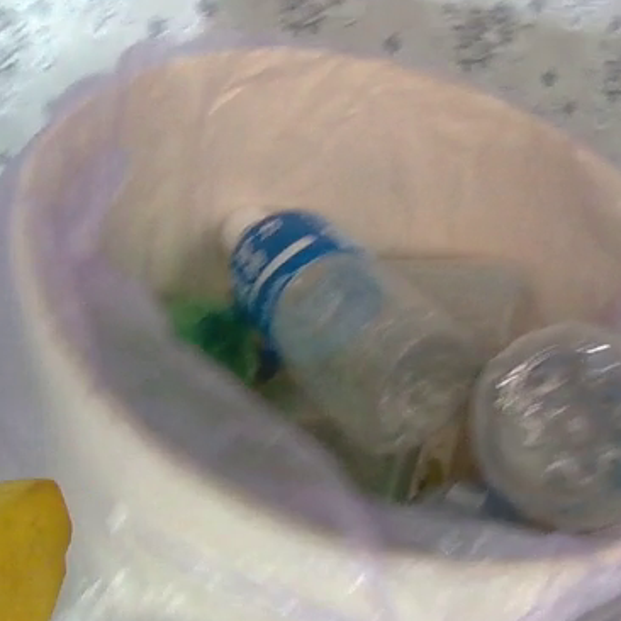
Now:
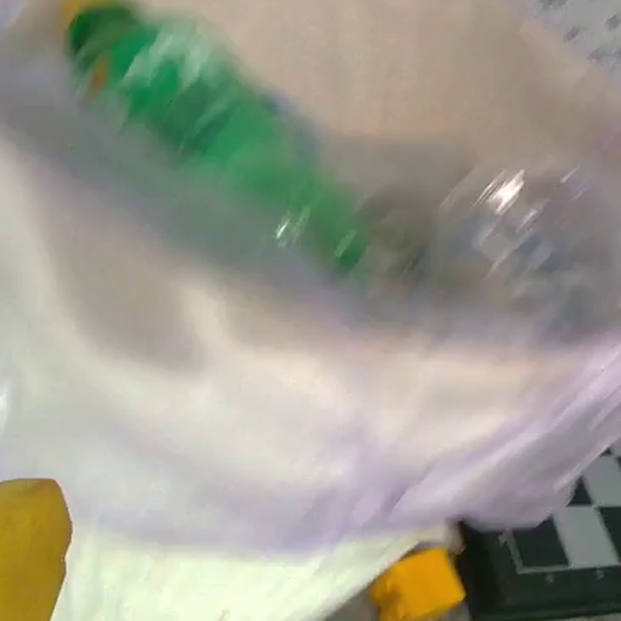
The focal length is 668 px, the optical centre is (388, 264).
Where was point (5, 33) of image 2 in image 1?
[110, 211]
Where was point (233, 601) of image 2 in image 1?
out of view
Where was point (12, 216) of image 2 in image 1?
[107, 456]
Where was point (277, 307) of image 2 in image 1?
[316, 537]
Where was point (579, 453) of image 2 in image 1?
out of view
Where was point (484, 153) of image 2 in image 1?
[545, 269]
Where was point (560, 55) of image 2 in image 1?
[613, 181]
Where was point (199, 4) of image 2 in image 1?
[275, 149]
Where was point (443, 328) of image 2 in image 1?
[463, 544]
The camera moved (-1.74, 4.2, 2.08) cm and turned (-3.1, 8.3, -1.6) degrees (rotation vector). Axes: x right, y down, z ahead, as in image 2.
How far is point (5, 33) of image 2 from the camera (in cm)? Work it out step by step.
Same point in image 1: (110, 211)
Lens distortion: small
Without the rotation = (110, 211) rotated by (3.1, -8.3, 1.6) degrees = (-12, 159)
Disparity in y = 159 − 33 = 126 px
Pixels from centre = 159 − 264 = -105 px
Depth = (focal length × move down − pixels from centre × move ahead) / disparity = (668 × 4.2 − (-105) × 2.08) / 126 = (2805.6 − (-218.4)) / 126 = 3024 / 126 = 24.0 cm
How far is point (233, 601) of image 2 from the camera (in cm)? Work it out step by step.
Same point in image 1: out of view, so can't triangulate
Estimated depth ≈ 23.0 cm
